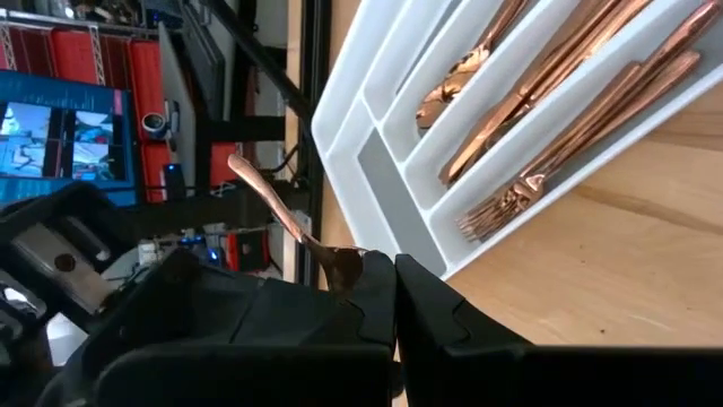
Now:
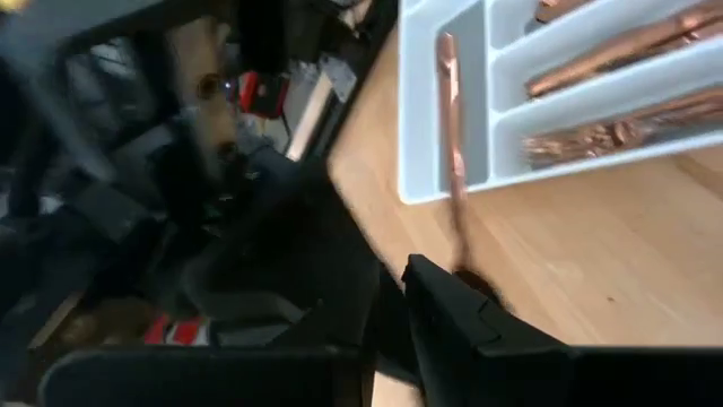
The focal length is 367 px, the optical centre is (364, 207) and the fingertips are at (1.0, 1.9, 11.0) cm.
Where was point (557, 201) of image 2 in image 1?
[514, 261]
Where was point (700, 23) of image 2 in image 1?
[531, 88]
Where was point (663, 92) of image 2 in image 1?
[536, 146]
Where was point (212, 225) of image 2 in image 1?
out of view
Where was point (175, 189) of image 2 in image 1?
out of view
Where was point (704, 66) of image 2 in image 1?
[551, 117]
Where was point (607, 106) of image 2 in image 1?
[505, 171]
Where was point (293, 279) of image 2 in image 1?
out of view
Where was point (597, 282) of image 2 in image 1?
[584, 318]
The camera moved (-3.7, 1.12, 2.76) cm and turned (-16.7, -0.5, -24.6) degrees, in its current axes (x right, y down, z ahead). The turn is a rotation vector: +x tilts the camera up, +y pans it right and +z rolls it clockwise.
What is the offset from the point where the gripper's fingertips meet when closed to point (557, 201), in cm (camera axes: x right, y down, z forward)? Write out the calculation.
In image 1: (514, 261)
Lens distortion: small
With the camera's turn undone = (514, 261) rotated by (16.7, 0.5, 24.6) degrees = (501, 214)
Disparity in x = 501 - 557 = -56 px
Pixels from centre = 501 - 364 = 137 px
Depth = (focal length * move right - pixels from centre * move ahead) / disparity = (367 * (-3.7) - 137 * 2.76) / (-56) = (-1357.9 - 378.12) / (-56) = -1736.02 / (-56) = 31.0 cm
Right of the camera = (x - centre x) * depth / focal length = (557 - 364) * 31.0 / 367 = 16.3 cm
Down from the camera = (y - centre y) * depth / focal length = (201 - 207) * 31.0 / 367 = -0.5 cm
Offset = (right, down, depth) - fingertips = (16.3, -0.5, 31.0) - (1.0, 1.9, 11.0) = (15.3, -2.4, 20.0) cm
Between the fingers? no
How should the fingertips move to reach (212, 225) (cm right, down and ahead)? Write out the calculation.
In image 1: out of view, so can't triangulate
Depth by eye: about 11.1 cm
Right of the camera = (x - centre x) * depth / focal length = (212 - 364) * 11.1 / 367 = -4.6 cm
Down from the camera = (y - centre y) * depth / focal length = (225 - 207) * 11.1 / 367 = 0.5 cm
Offset = (right, down, depth) - fingertips = (-4.6, 0.5, 11.1) - (1.0, 1.9, 11.0) = (-5.6, -1.4, 0.1) cm
Between the fingers? no
